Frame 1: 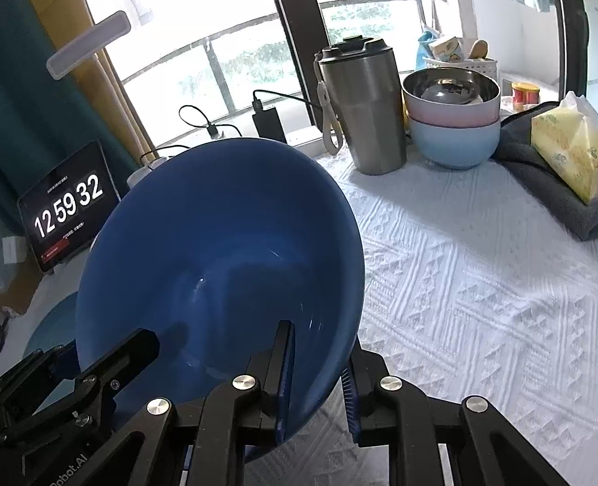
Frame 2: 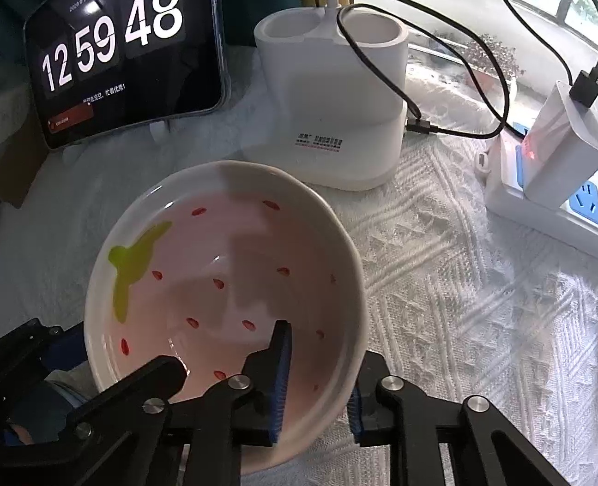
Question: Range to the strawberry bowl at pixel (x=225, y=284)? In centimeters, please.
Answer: 14.7 centimeters.

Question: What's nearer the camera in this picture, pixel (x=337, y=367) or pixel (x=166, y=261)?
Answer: Pixel (x=337, y=367).

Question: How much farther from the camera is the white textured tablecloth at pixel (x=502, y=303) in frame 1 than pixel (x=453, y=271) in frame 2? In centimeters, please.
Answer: 3.3 centimeters.

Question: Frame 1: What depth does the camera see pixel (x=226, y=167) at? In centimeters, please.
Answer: 16.8 centimeters.

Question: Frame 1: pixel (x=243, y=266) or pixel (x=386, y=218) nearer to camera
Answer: Pixel (x=243, y=266).

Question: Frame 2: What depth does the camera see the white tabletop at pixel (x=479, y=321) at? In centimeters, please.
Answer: 12.4 centimeters.

